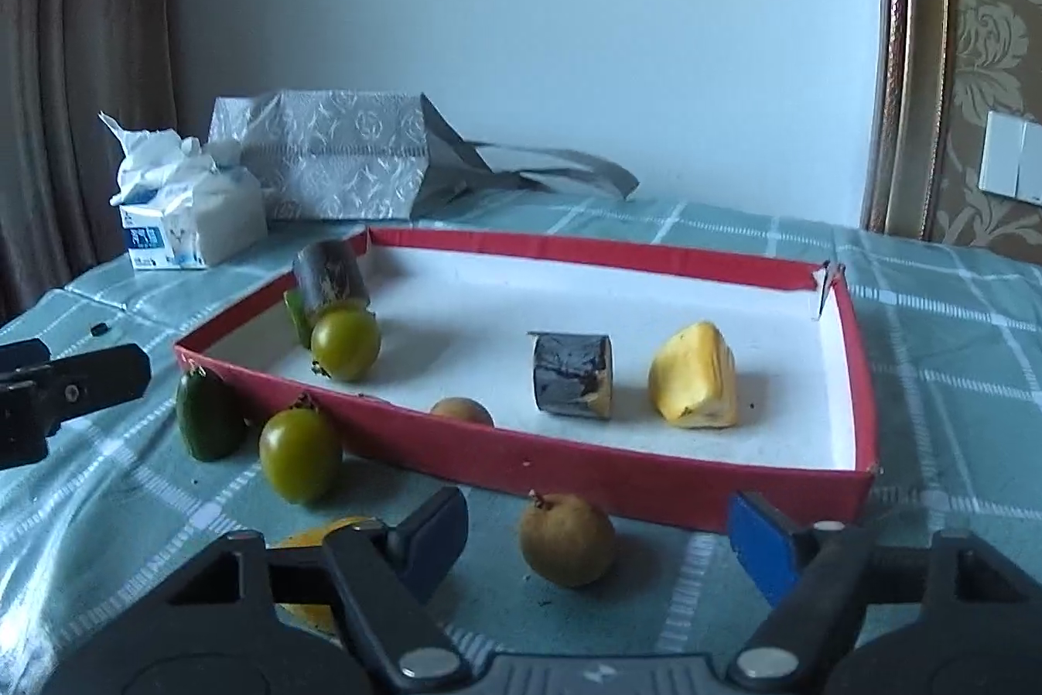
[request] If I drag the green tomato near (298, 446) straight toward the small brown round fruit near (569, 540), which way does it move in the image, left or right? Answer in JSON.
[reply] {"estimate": "right"}
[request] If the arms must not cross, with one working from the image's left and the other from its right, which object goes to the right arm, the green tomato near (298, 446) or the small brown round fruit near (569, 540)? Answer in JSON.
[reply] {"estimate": "the small brown round fruit"}
